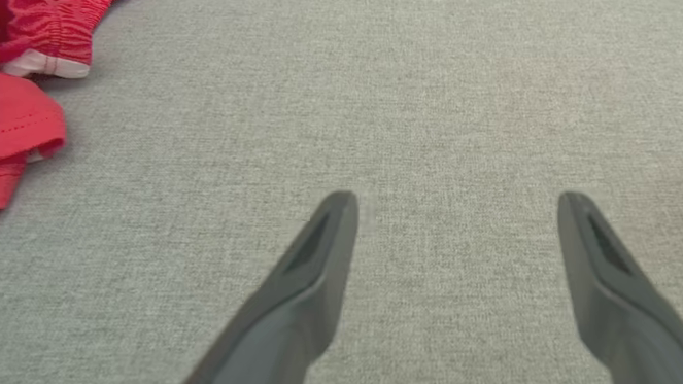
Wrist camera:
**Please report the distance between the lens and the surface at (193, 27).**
about 11.6 in

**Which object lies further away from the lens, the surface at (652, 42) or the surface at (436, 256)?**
the surface at (652, 42)

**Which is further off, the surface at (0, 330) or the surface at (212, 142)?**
the surface at (212, 142)

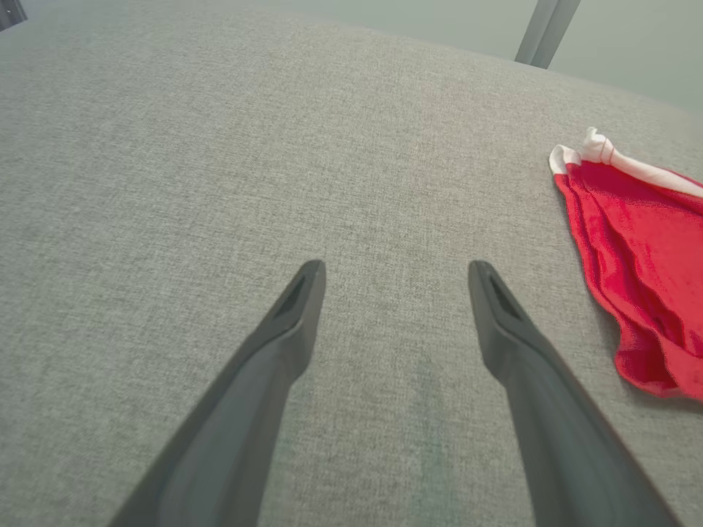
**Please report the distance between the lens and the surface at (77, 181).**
about 6.4 in

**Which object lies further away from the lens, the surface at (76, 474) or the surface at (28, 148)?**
the surface at (28, 148)

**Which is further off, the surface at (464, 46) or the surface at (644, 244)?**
the surface at (464, 46)

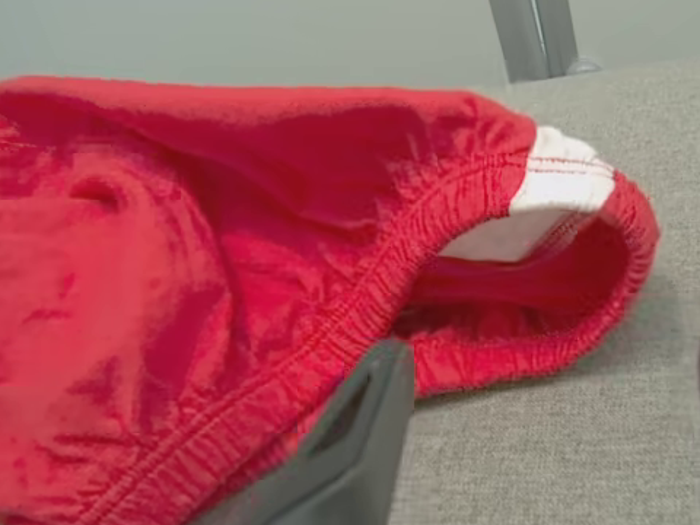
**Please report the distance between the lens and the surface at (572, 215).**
about 7.3 in

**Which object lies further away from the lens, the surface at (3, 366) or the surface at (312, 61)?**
the surface at (312, 61)

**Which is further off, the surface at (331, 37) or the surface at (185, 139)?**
the surface at (331, 37)

